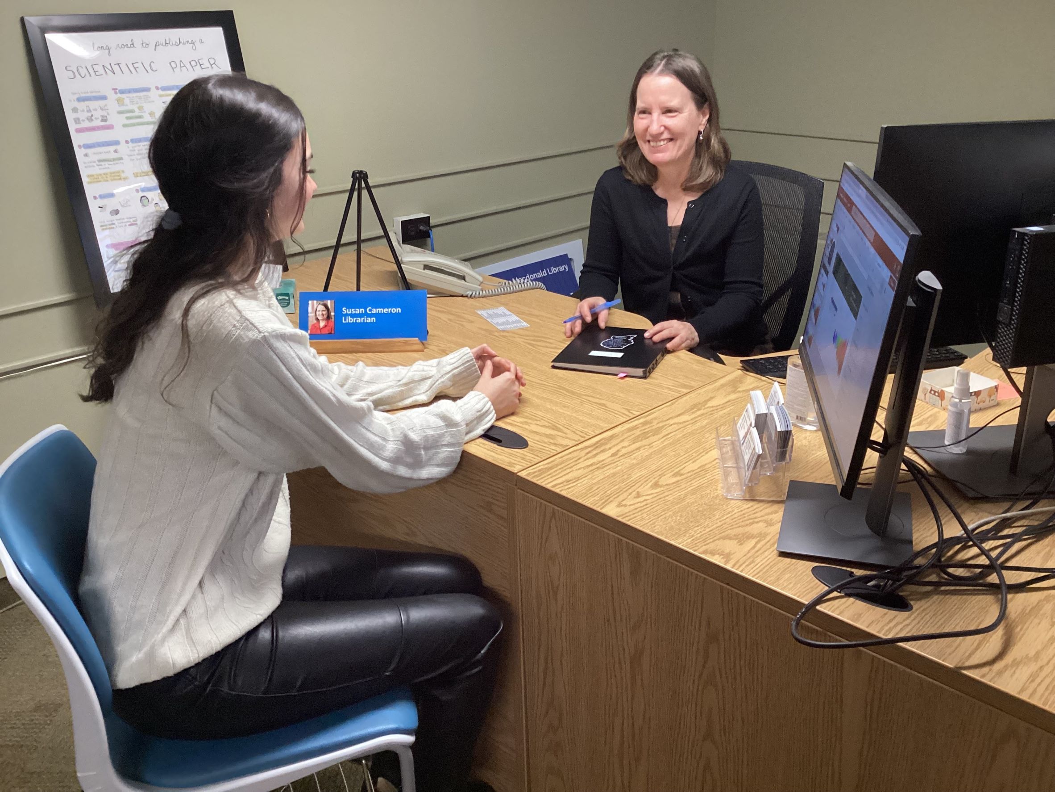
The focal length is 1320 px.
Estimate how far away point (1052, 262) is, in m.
1.678
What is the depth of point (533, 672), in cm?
198.7
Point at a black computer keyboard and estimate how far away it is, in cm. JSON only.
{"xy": [782, 361], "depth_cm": 221.7}
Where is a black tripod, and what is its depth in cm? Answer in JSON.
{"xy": [352, 190], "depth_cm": 249.9}
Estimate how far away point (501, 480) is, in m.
1.916
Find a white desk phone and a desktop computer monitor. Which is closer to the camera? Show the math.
White desk phone: pixel (450, 274), depth ≈ 268.8 cm
Desktop computer monitor: pixel (856, 378), depth ≈ 159.5 cm
Depths: 159.5 < 268.8
Closer: desktop computer monitor
